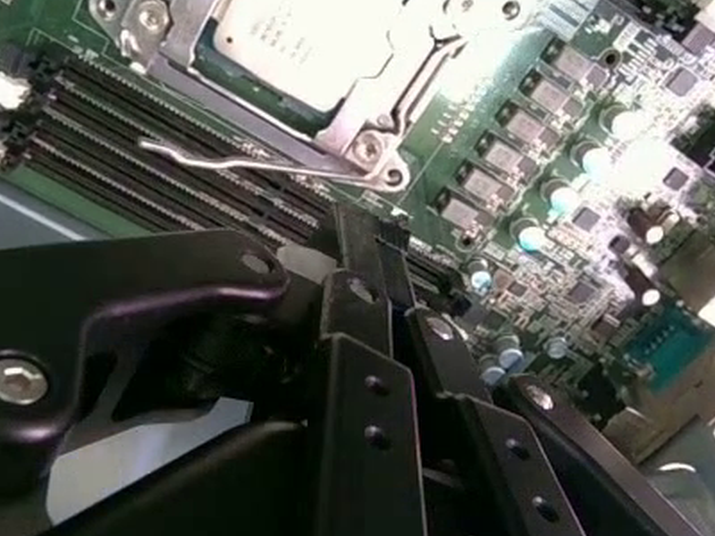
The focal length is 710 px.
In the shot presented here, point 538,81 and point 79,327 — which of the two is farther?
point 538,81

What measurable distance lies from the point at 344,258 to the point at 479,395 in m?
0.038

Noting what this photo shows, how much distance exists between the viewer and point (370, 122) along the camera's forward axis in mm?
204

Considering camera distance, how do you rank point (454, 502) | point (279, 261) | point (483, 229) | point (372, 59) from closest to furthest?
point (454, 502) < point (279, 261) < point (372, 59) < point (483, 229)

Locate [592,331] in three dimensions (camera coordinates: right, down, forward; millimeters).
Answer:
(79, 22, 244)

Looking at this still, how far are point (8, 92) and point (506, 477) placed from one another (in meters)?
0.162

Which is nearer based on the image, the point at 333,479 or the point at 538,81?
the point at 333,479

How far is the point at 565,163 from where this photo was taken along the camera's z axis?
21.7cm

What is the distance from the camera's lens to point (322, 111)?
0.651ft

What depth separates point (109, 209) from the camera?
21.4 centimetres

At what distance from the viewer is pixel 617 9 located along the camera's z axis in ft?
0.645

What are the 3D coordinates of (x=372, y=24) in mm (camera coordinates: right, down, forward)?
(4, -64, 188)

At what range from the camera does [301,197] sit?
0.216m

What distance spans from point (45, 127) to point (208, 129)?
4.7 cm

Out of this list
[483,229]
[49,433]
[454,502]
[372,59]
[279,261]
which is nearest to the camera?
[49,433]

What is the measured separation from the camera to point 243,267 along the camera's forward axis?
10.8 centimetres

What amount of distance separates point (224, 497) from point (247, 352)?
0.121 ft

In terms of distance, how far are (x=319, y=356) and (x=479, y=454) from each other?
25mm

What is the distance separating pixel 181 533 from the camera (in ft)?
0.220

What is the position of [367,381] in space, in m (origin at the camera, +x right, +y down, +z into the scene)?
(0.001, 0.015, 0.094)

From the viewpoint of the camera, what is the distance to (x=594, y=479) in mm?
105

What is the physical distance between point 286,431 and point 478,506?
25mm

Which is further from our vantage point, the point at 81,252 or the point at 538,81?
the point at 538,81
